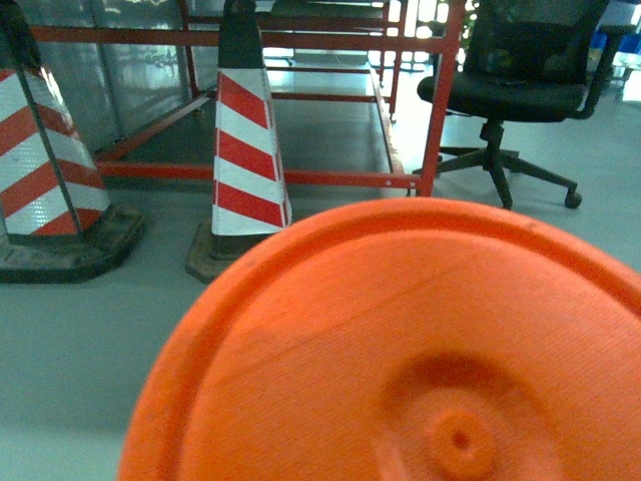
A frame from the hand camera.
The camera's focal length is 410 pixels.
Input: Does the spot at (x=32, y=170) or the large round orange disc at (x=400, y=351) sit farther from the camera?
Output: the spot at (x=32, y=170)
Input: How much distance lies between the spot at (x=32, y=170) and the large round orange disc at (x=400, y=351), point to point (cm)? No need to be exact.
Output: 118 centimeters
Input: Looking at this photo, what's the depth of the spot at (x=569, y=198) (cm)? No need to be exact.
Output: 152 centimeters
Input: Which sits further from the lens, the spot at (x=582, y=39) or the spot at (x=38, y=200)?
Output: the spot at (x=582, y=39)
Input: Can you tell if the spot at (x=541, y=421) is more than 4 centimeters away from the camera? (yes/no)
Output: yes
Input: Seen from the camera, which is farther off, the spot at (x=352, y=311) or the spot at (x=496, y=194)?
Output: the spot at (x=496, y=194)
